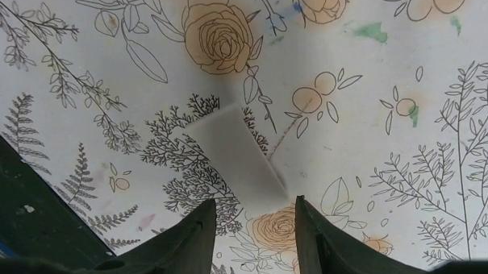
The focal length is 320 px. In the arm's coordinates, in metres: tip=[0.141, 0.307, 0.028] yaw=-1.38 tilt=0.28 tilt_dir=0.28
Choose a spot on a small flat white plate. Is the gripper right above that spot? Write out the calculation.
Small flat white plate: at (238, 158)
Spot straight below the gripper: (256, 187)
Offset right in the picture ≈ -0.009 m
Offset up in the picture ≈ 0.018 m
Picture right, in the arm's axes = (cos(yaw), sin(yaw)) = (cos(-1.38), sin(-1.38)) = (0.190, -0.982)
Picture up, in the arm's axes = (-sin(yaw), cos(yaw)) = (0.982, 0.190)
Move = offset right × picture right + offset up × picture up = -0.009 × (0.190, -0.982) + 0.018 × (0.982, 0.190) = (0.016, 0.012) m
Goal = tip + move = (0.141, 0.307) + (0.016, 0.012) = (0.157, 0.319) m
Length of the move = √(0.016² + 0.012²) = 0.02000 m
Lined up (within 0.02 m)? 0.02000 ≥ 0.02, so no
